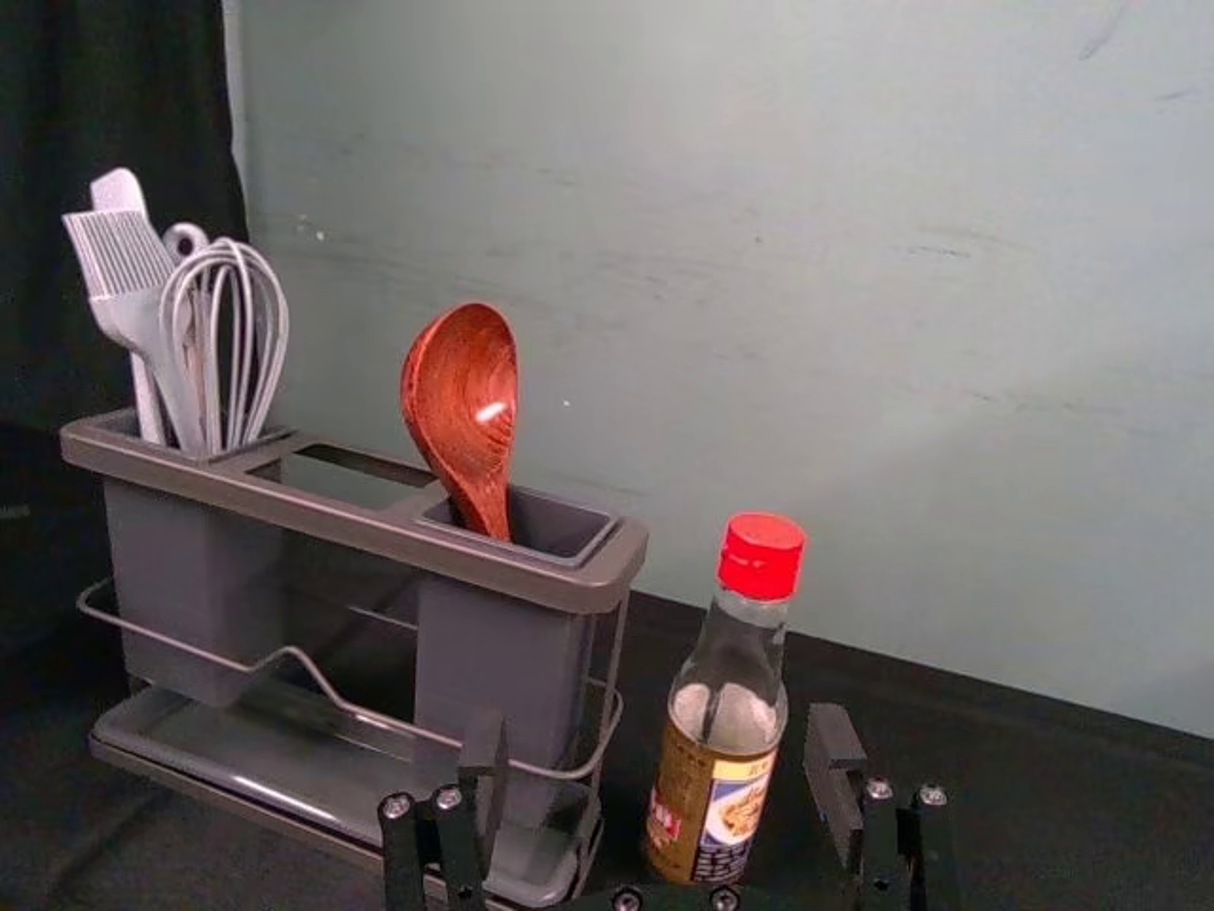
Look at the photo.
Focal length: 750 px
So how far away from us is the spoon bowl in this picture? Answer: Looks like 0.279m.
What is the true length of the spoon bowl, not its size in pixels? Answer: My estimate is 0.075m.
